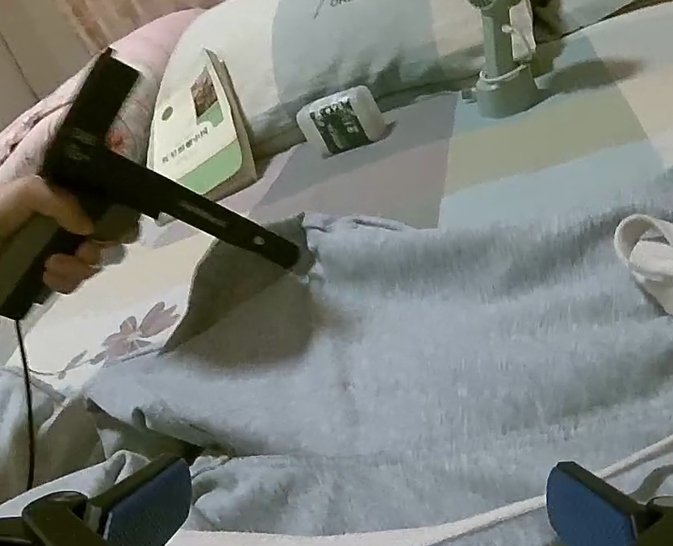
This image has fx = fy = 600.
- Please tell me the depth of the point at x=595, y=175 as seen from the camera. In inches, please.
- Roughly 15.6 in from the viewpoint.
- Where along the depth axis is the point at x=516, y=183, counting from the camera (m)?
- Close to 0.439 m.
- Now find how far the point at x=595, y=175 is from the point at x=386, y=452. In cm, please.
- About 25.8 cm apart.
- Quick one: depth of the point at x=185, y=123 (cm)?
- Estimated at 87.1 cm.
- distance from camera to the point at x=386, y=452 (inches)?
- 10.2 in, roughly.
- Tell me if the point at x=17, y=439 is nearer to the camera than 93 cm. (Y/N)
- Y
